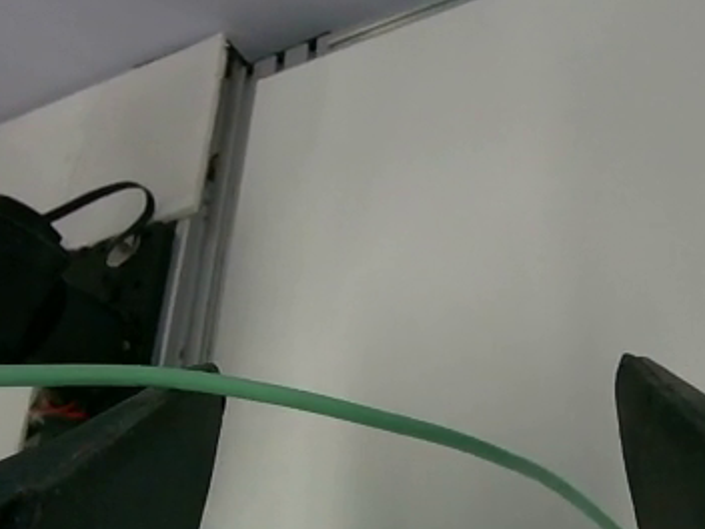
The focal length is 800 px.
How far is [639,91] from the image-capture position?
420 millimetres

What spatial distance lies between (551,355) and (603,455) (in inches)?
2.20

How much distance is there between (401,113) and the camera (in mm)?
512

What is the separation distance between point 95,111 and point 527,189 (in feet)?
1.365

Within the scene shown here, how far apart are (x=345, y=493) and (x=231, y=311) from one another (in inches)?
6.08

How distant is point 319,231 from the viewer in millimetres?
493

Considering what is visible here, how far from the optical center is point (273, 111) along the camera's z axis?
583 millimetres

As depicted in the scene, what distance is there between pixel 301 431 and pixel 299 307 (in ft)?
0.259

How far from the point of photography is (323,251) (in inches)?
18.97

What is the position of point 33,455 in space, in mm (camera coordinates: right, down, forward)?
(-39, 24, 102)

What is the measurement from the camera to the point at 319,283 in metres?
0.471

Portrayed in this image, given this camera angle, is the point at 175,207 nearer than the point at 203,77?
Yes

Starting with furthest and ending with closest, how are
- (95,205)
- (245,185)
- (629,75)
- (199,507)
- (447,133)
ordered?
1. (95,205)
2. (245,185)
3. (447,133)
4. (629,75)
5. (199,507)

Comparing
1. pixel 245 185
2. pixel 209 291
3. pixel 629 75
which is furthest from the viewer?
pixel 245 185

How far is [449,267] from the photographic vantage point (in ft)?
1.398

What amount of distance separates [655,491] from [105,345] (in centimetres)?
41.7

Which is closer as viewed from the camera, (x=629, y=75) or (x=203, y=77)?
(x=629, y=75)

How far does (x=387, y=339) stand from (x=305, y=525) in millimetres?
103

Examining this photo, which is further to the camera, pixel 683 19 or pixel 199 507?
pixel 683 19

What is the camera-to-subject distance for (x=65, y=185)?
0.654m

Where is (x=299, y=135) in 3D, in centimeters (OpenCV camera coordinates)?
(-3.5, -8.8, 55.3)

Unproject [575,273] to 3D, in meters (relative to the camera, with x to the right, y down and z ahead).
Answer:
(0.111, 0.004, 0.384)

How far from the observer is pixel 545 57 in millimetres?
471
